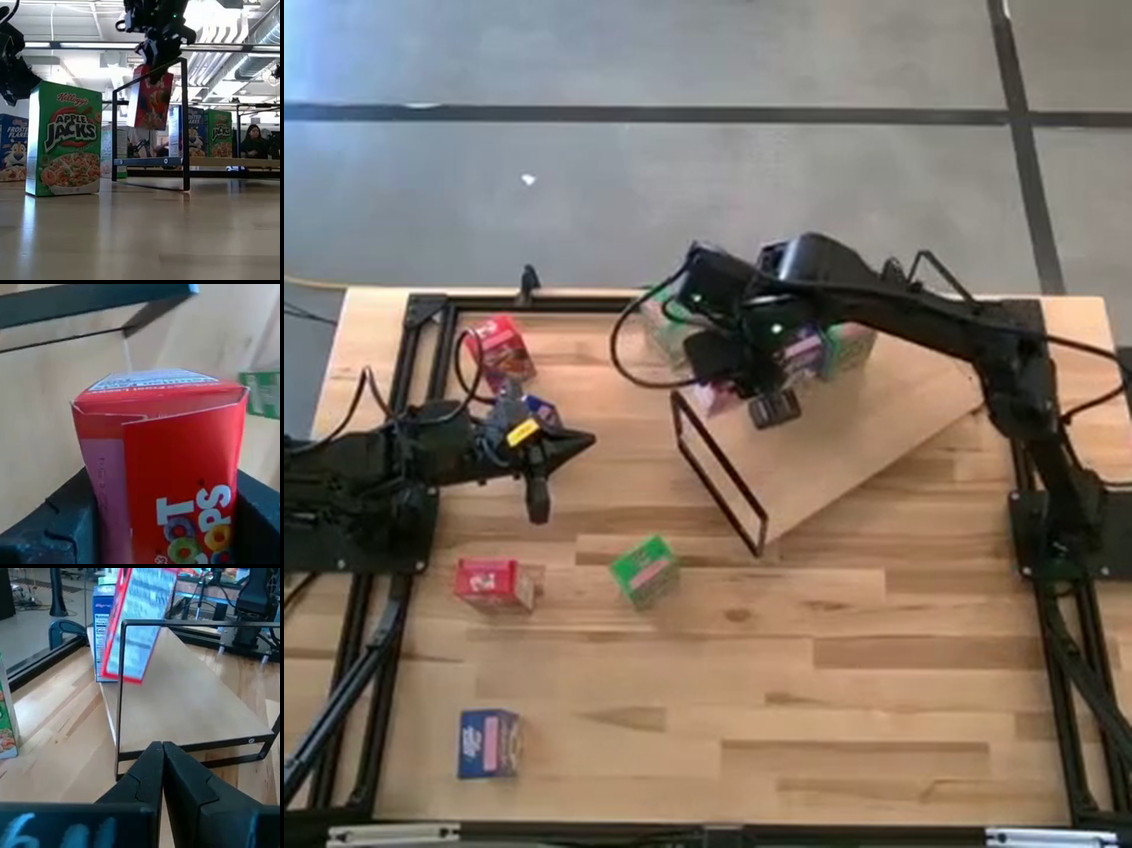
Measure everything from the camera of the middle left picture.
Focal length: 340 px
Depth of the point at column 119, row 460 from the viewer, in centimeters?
Estimated at 7.3 cm.
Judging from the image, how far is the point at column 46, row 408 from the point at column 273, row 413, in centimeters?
It comes to 18.9 cm.
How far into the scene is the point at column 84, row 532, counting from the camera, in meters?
Somewhere near 0.067 m.
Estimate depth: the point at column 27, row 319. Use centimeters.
Looks like 11.4 cm.
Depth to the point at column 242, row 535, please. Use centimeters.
Roughly 7.9 cm from the viewpoint.
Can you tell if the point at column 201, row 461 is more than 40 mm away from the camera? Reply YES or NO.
YES.
